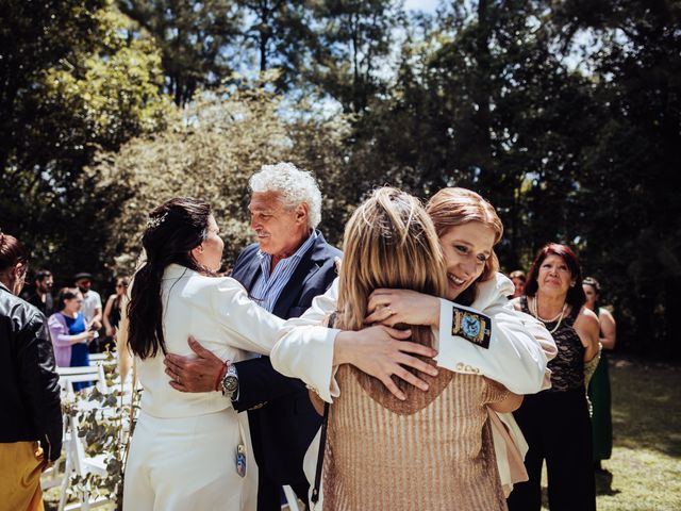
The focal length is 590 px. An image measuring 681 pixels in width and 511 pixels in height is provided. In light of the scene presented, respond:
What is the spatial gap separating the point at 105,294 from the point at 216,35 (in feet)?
39.2

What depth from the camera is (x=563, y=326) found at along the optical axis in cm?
396

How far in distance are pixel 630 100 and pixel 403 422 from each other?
15993 millimetres

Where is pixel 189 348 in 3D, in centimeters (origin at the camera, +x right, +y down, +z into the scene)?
(-59, 37, 234)

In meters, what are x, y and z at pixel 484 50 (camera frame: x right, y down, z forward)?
(4.39, -6.24, 18.06)

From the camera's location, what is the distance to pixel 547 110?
55.8 feet

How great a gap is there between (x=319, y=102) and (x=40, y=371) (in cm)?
2006

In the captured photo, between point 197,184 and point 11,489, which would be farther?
point 197,184

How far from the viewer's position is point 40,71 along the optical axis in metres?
14.7

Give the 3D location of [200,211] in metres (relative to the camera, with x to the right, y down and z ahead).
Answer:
(-0.59, -0.19, 2.50)

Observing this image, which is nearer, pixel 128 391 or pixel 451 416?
pixel 451 416

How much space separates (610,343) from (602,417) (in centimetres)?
83

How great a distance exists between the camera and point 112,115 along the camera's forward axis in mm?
16000

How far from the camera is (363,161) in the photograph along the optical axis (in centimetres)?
1611

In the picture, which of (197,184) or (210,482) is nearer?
(210,482)

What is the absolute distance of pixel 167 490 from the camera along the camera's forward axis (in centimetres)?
226

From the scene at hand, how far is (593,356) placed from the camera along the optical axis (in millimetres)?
3934

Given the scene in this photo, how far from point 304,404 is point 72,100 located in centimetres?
1458

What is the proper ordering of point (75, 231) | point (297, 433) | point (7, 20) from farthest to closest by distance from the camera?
1. point (75, 231)
2. point (7, 20)
3. point (297, 433)

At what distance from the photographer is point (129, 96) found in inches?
635

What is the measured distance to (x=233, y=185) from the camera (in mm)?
14117

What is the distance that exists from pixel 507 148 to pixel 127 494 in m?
17.7

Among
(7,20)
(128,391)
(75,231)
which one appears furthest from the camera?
(75,231)
